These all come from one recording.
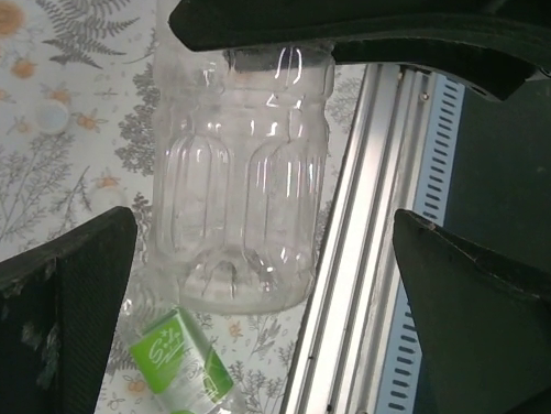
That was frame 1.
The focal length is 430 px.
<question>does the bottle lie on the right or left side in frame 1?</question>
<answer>left</answer>
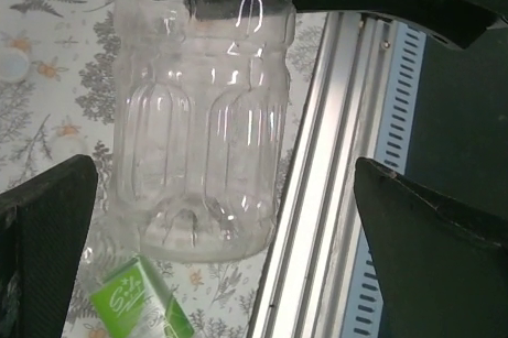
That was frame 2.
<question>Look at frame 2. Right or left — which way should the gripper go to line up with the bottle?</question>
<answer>left</answer>
